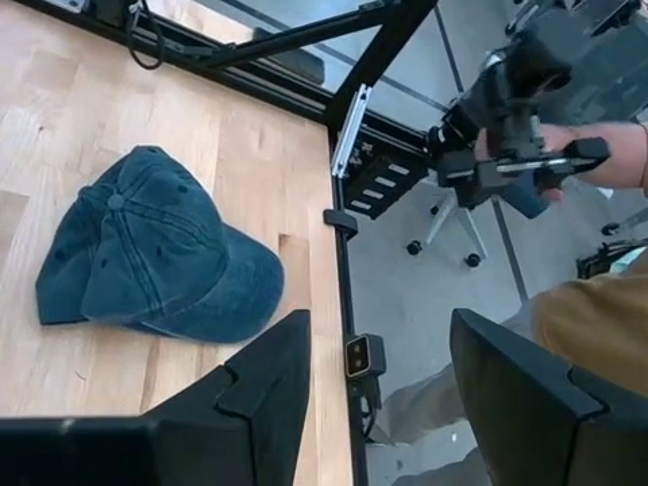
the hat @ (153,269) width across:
0.227 m
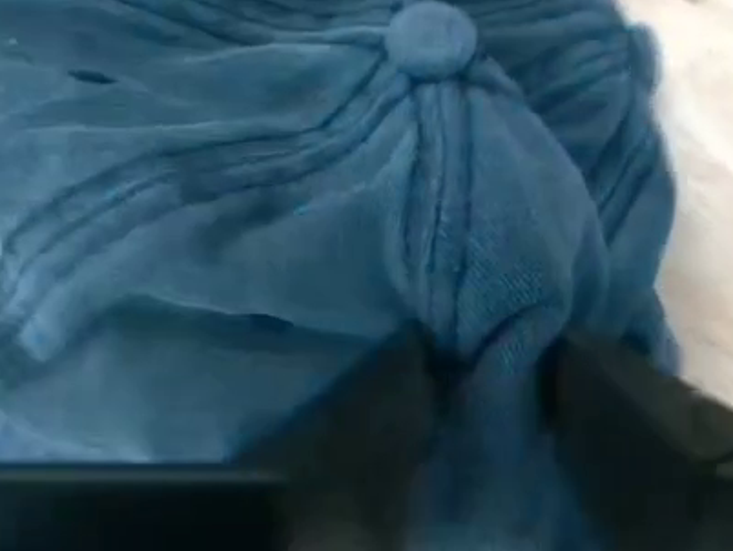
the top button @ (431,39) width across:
0.018 m
